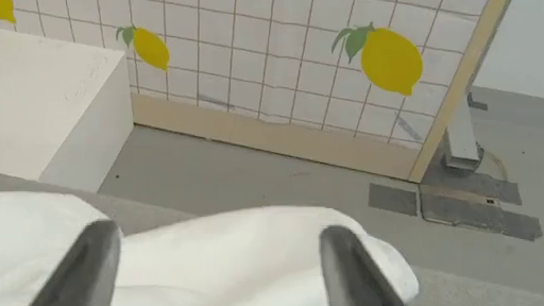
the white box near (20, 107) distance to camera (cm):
66.4
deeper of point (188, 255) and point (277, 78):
point (277, 78)
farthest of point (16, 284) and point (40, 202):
point (40, 202)
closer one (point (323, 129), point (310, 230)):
point (310, 230)
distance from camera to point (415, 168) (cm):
83.3
